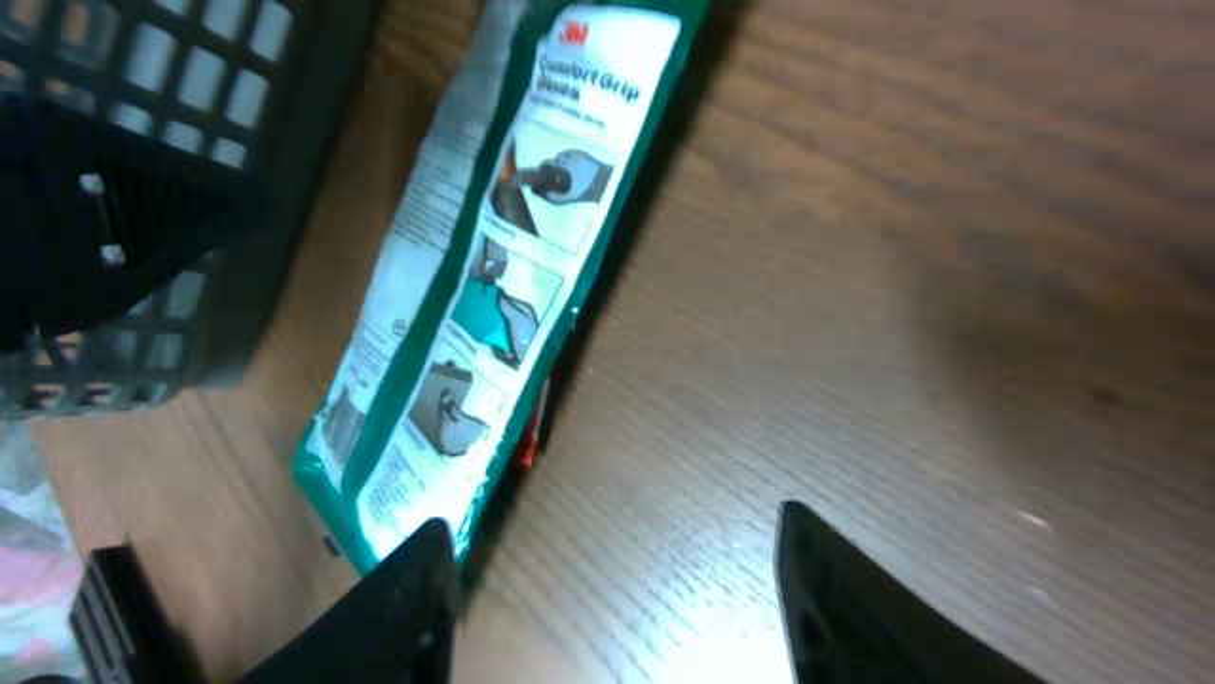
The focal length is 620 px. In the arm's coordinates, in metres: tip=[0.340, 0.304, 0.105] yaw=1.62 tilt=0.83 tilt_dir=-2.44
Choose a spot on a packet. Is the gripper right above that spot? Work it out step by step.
Packet: pixel (411, 437)
Spot straight below the gripper: (807, 517)
Offset right in the image ≈ -0.158 m
Offset up in the image ≈ 0.026 m
Image right, in the arm's axes = (cos(yaw), sin(yaw)) = (cos(1.62), sin(1.62)) = (-0.049, 0.999)
Image up, in the arm's axes = (-sin(yaw), cos(yaw)) = (-0.999, -0.049)
Move = offset right * image right + offset up * image up = -0.158 * (-0.049, 0.999) + 0.026 * (-0.999, -0.049) = (-0.018, -0.159) m
Goal = tip + move = (0.340, 0.304) + (-0.018, -0.159) = (0.322, 0.145) m
Distance to move = sqrt((-0.018)^2 + (-0.159)^2) = 0.160 m
Lined up (within 0.02 m)? 0.160 >= 0.02, so no
